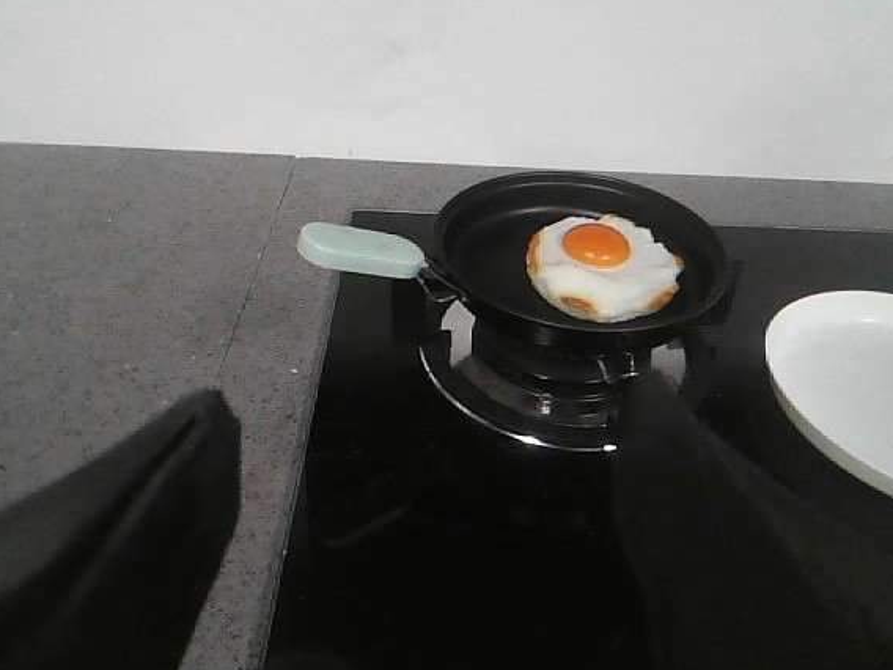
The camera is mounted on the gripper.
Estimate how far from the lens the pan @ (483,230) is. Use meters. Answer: ~0.478 m
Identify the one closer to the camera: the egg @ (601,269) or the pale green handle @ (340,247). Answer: the pale green handle
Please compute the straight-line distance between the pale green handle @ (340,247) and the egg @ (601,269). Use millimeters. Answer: ~155 mm
